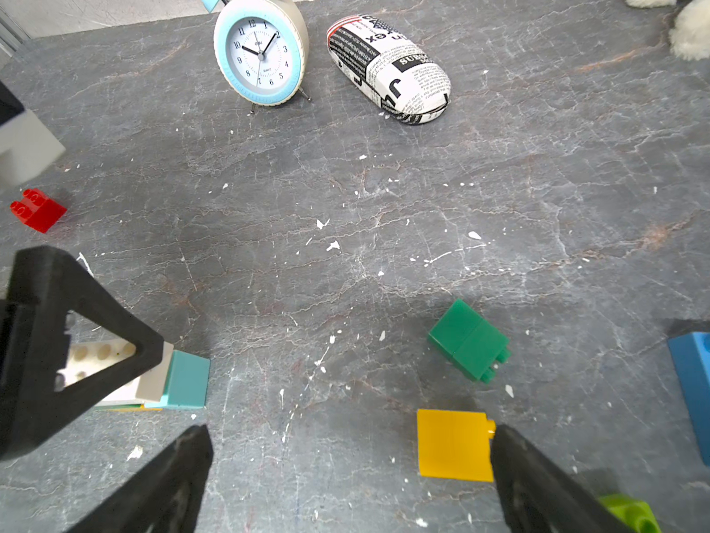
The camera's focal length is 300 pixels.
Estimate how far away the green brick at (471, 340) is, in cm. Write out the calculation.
Real size ≈ 3.3 cm
Opposite edges: (453, 363), (488, 322)
Apparent size = √((488 − 453)² + (363 − 322)²) = 54 px
Distance from the camera = focal length × real size / apparent size = 300 × 3.3 / 54 = 18.3 cm
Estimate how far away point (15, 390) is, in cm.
9.7
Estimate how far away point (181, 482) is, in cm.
7.9
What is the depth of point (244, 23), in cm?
26.4
